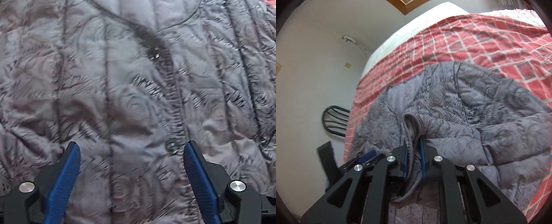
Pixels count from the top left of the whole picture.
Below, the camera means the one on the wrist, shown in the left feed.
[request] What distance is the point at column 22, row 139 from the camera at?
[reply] approximately 13.5 cm
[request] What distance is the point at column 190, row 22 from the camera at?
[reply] approximately 20.8 cm
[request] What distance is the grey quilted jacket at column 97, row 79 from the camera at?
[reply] approximately 16.2 cm
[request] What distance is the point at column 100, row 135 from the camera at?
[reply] approximately 14.9 cm
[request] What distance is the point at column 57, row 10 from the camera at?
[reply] approximately 17.7 cm
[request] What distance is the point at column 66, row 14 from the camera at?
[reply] approximately 17.8 cm
